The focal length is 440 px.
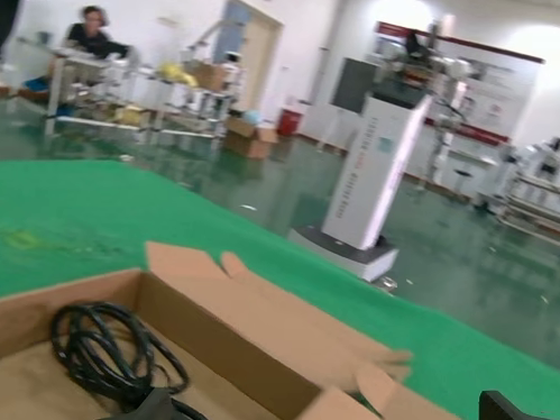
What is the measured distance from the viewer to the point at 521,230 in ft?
18.798

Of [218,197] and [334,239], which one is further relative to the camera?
[218,197]

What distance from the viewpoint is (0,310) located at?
1.141 ft

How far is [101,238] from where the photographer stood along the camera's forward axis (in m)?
0.628

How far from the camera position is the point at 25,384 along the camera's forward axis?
0.344 meters

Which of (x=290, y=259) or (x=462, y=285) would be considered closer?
(x=290, y=259)

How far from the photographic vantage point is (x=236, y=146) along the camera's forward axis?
5595 mm

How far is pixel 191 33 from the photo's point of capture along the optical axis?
18.776ft

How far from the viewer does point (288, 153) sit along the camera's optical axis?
6402mm

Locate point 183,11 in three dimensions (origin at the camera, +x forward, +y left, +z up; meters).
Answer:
(5.537, 1.201, 2.471)

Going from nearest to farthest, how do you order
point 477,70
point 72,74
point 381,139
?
point 381,139 → point 72,74 → point 477,70

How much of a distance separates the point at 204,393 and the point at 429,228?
455.9 cm

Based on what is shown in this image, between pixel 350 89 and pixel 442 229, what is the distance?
3020mm

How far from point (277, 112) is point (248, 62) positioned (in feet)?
3.000

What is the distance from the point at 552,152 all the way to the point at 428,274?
3.681 m

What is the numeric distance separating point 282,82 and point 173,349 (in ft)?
22.738

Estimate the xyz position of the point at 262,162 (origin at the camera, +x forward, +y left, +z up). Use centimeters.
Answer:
(538.3, 21.5, 57.8)

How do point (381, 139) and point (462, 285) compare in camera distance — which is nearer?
point (381, 139)

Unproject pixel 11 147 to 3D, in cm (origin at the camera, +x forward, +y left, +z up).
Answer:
(337.5, 203.5, 47.2)

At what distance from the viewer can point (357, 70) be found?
6.749m

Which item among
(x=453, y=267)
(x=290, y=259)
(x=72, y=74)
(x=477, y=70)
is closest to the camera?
(x=290, y=259)

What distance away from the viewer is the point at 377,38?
6809 mm

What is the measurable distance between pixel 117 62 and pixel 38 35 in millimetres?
907
